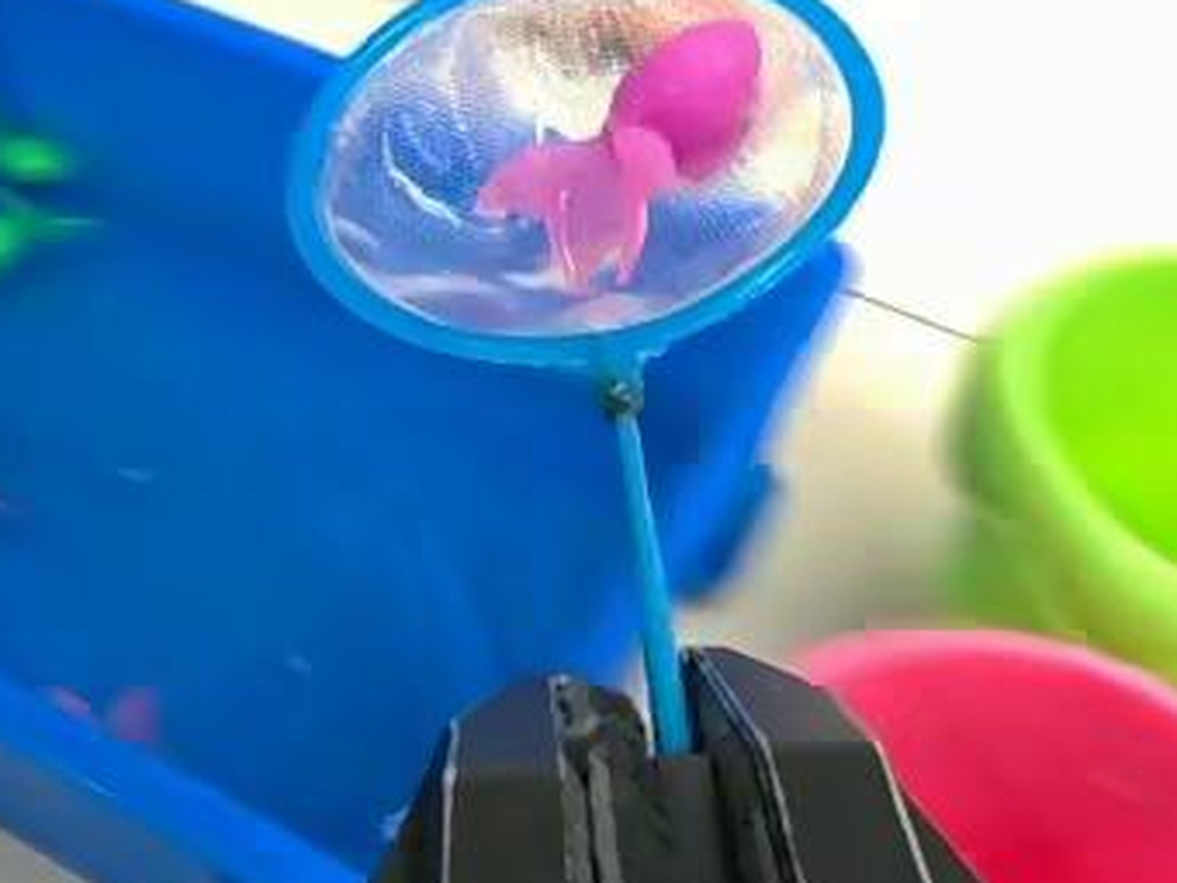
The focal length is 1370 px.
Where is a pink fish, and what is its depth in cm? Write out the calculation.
Pixel: (683, 109)
Endpoints: (552, 236), (742, 20)
Apparent size = √((742 − 552)² + (236 − 20)²) = 288 px
Real size ≈ 3.7 cm
Distance = focal length × real size / apparent size = 1370 × 3.7 / 288 = 17.6 cm
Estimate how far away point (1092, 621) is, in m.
0.245
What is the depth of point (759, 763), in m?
0.074
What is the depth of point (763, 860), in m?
0.068
